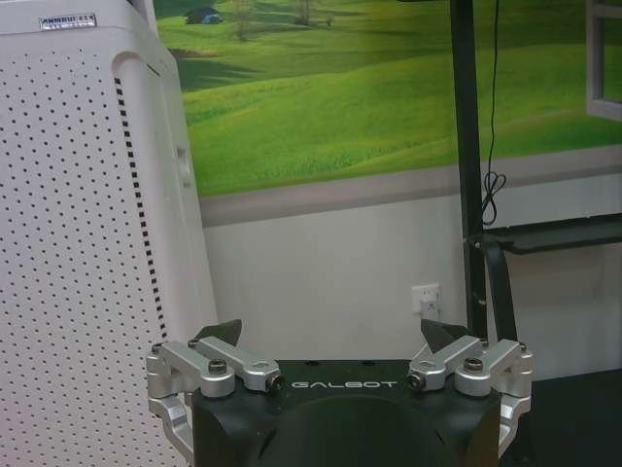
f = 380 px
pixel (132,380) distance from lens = 563 mm
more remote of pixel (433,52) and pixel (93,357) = Pixel (433,52)
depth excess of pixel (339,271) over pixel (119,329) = 571 mm
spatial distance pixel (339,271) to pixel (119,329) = 675 mm
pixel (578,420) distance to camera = 996 mm
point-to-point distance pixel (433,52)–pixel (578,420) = 1057 mm
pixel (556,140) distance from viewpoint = 1106 mm
